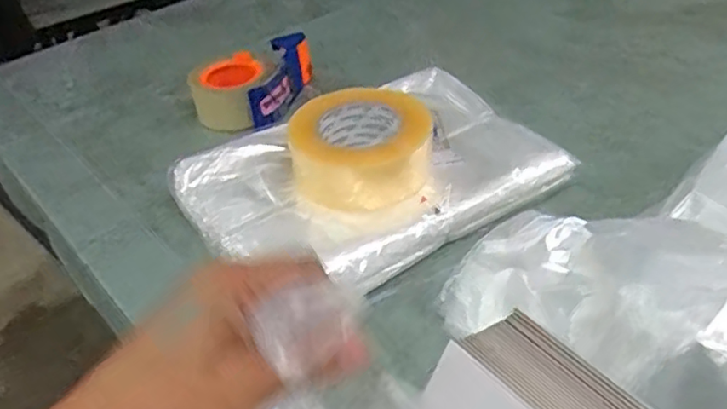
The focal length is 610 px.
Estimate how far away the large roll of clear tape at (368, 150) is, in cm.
57.8
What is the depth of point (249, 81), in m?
0.73
